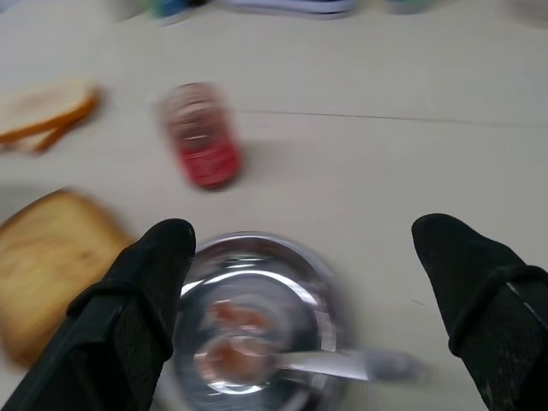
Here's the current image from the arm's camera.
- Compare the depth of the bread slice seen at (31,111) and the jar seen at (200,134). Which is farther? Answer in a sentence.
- As for the bread slice seen at (31,111) and the jar seen at (200,134), the farther away is the bread slice.
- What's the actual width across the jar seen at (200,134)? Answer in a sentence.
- A grasp on the jar seen at (200,134) requires a jaw opening of about 4.8 cm.
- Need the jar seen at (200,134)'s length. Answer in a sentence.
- The longest visible dimension of the jar seen at (200,134) is 9.0 cm.
